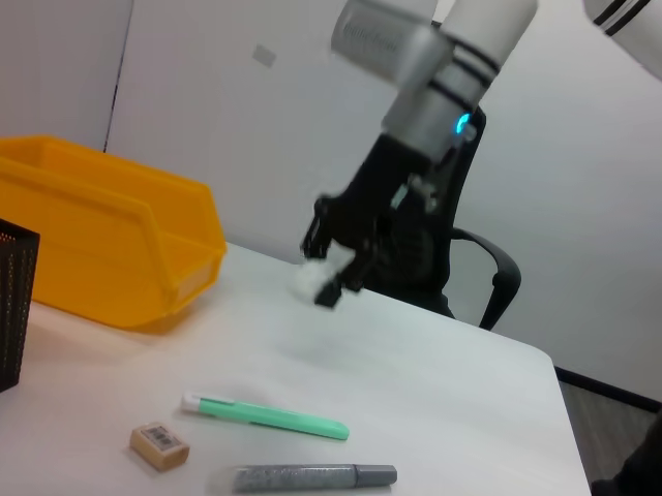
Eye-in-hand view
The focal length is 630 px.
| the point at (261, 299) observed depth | 28 inches |
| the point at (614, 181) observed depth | 96 inches |
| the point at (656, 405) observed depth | 107 inches |
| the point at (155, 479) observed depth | 15 inches |
